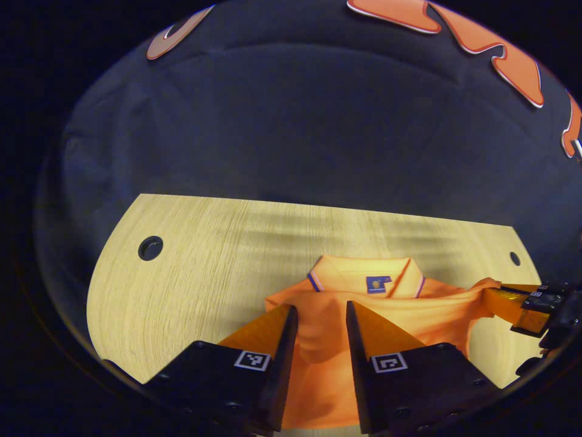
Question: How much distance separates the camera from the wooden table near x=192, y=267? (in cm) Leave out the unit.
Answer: 26

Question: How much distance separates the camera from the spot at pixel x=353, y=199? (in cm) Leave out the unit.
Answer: 33

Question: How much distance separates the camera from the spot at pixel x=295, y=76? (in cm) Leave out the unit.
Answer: 18

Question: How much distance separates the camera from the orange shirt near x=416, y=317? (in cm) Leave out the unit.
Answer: 18

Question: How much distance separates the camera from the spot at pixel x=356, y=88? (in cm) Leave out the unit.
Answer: 18

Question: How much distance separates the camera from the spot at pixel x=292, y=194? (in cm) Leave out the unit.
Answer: 34

